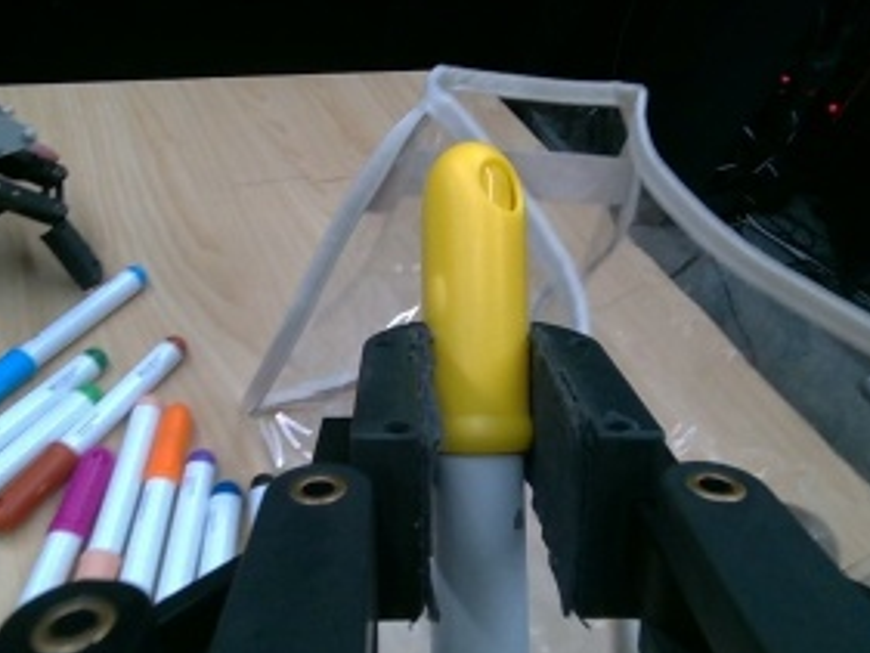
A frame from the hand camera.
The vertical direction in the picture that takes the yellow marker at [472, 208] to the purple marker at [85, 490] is down.
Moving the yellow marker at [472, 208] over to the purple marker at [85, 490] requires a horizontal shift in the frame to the left.
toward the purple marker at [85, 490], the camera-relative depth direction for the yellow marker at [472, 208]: farther
